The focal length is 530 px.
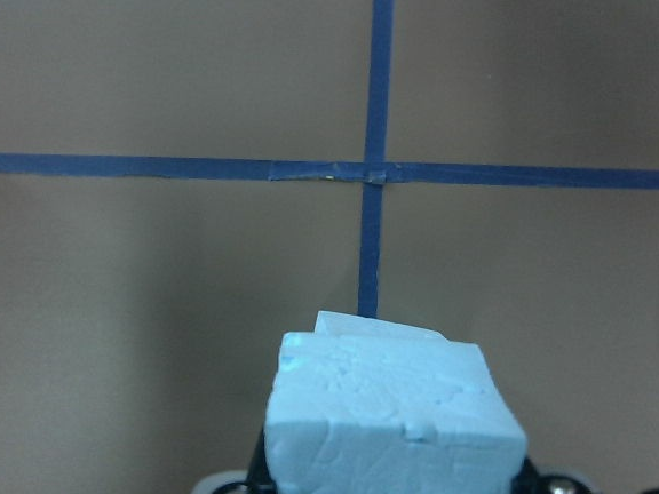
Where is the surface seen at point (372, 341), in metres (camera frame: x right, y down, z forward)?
(0.014, 0.030, 0.168)

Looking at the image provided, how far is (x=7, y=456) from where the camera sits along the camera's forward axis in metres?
0.255

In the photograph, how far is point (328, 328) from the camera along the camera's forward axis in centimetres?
24.5

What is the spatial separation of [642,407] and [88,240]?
290 mm

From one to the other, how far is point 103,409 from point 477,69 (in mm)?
245

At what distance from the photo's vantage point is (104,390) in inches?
10.08

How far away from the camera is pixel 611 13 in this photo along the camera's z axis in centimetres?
26.2

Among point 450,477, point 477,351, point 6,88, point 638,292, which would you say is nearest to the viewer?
point 450,477

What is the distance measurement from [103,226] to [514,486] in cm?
21.1

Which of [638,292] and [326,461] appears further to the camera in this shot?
[638,292]

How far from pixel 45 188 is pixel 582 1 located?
0.902 feet

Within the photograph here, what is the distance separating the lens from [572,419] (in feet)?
0.888

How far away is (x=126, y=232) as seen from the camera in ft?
0.830

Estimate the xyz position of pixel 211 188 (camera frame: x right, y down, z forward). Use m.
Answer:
(-0.056, -0.028, 0.254)

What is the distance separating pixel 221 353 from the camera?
258 mm

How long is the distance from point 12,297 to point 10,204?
0.144 ft

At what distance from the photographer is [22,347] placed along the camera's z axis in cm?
25.3

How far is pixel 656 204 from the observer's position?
0.268 metres

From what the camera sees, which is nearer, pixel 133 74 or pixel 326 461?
pixel 326 461

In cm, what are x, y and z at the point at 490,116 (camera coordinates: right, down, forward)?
(7.9, -6.5, 26.0)

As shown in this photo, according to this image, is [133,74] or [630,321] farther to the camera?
[630,321]

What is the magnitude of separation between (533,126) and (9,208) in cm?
25.4

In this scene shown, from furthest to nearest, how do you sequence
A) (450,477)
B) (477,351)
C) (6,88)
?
(6,88) > (477,351) > (450,477)
